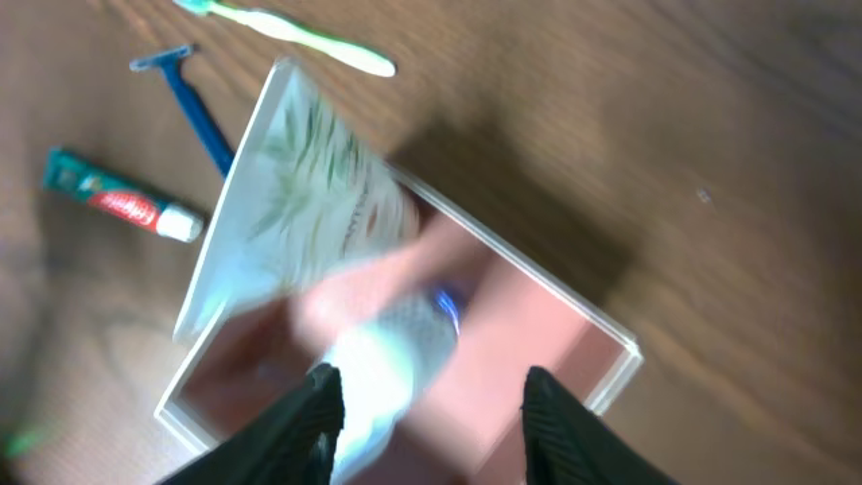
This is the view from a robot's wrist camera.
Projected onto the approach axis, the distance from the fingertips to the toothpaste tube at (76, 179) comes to 25.8 cm.
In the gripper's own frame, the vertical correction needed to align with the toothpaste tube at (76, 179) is 2.8 cm down.
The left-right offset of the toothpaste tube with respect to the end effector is 28.0 cm to the left.
